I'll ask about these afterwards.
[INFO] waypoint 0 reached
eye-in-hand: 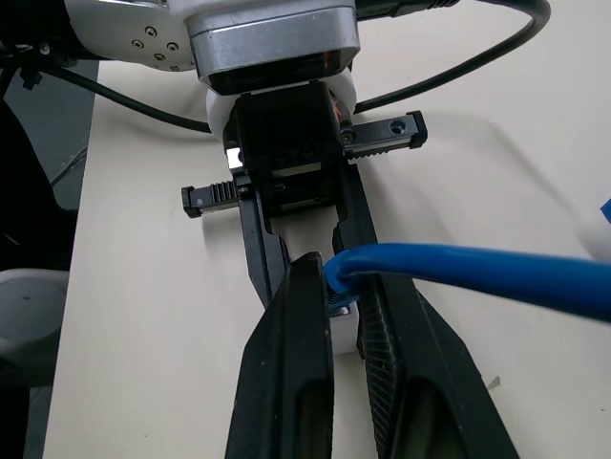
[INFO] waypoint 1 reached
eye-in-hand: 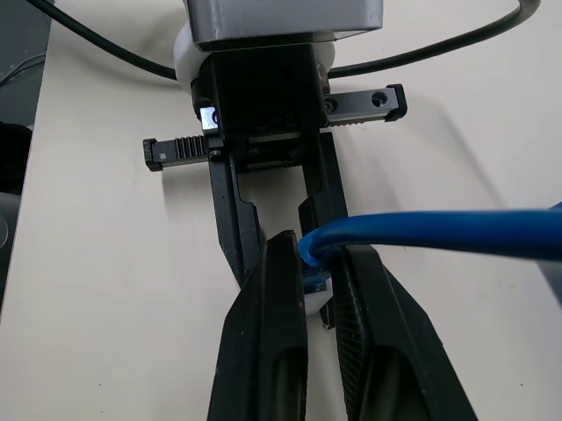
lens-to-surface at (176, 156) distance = 13.6cm
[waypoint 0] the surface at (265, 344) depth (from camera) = 6.7cm
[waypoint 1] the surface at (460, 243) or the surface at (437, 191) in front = the surface at (460, 243)
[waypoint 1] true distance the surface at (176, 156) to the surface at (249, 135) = 4.1cm
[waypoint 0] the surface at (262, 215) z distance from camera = 13.3cm
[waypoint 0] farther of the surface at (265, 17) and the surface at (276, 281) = the surface at (276, 281)
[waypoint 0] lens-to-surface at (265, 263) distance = 12.6cm
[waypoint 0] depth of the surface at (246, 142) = 12.9cm
